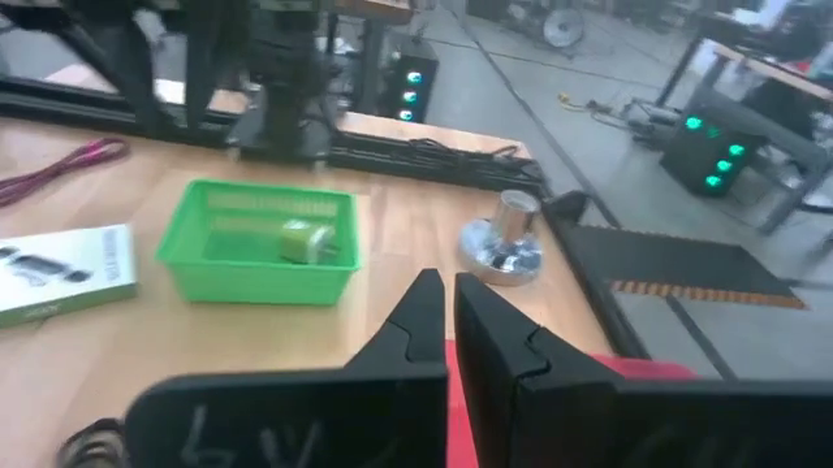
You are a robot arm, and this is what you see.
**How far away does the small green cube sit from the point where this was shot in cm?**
38.9 cm

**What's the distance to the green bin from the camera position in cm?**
41.8 cm

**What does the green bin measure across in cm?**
15.2 cm

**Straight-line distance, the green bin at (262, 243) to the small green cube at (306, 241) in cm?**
6.0 cm

